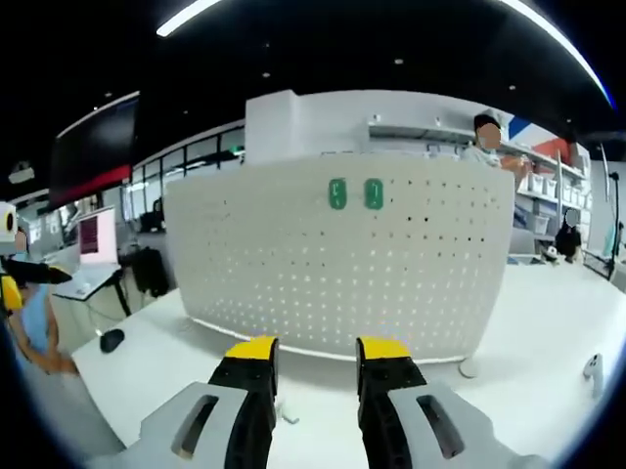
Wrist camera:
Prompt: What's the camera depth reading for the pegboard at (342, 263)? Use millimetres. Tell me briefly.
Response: Roughly 316 millimeters from the viewpoint.

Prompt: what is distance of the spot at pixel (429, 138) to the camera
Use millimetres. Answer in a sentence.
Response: The depth is 2060 millimeters.

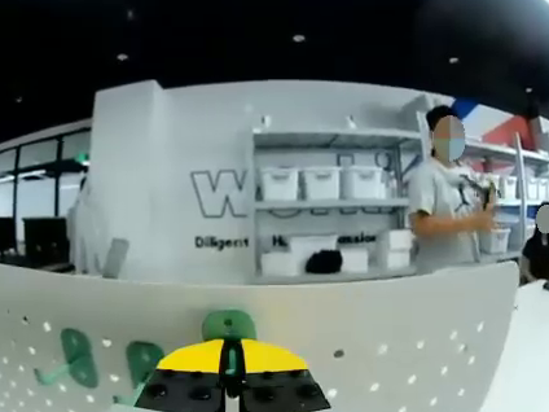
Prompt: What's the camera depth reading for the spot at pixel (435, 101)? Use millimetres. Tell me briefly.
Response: Roughly 2231 millimeters from the viewpoint.

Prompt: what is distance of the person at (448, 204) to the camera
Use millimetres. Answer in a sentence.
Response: The depth is 1148 millimeters.

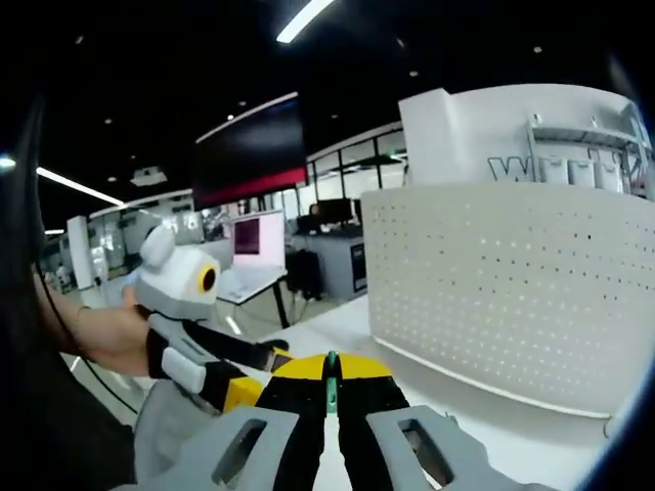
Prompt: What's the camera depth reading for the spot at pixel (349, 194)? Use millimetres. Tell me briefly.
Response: Roughly 4658 millimeters from the viewpoint.

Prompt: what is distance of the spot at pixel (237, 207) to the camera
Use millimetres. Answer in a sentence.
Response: The depth is 3861 millimeters.

